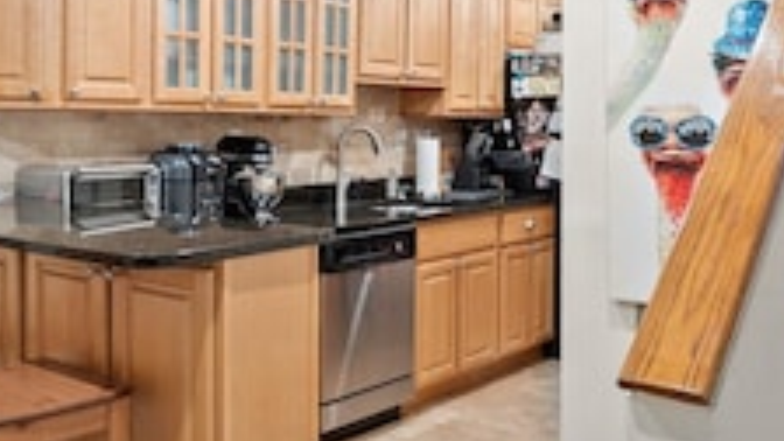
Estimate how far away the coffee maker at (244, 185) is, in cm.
410.2
